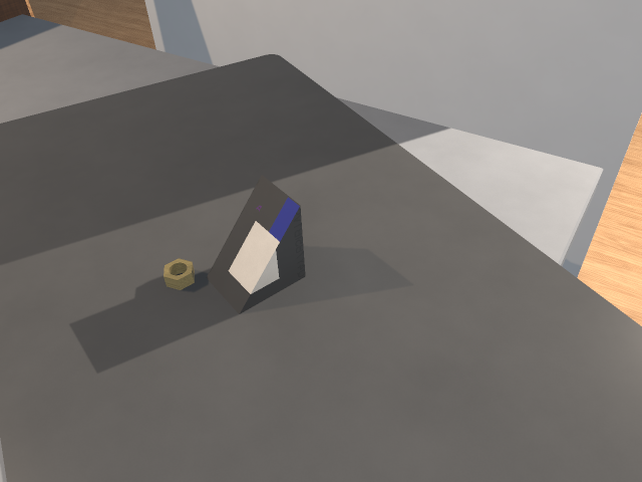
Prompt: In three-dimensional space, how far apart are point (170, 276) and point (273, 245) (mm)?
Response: 79

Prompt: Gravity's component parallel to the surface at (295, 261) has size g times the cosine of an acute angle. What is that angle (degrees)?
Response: 0

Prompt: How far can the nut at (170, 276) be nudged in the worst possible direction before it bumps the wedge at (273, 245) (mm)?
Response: 8

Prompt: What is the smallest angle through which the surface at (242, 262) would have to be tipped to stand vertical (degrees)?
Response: 41

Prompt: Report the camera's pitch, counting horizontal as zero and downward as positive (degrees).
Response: 41

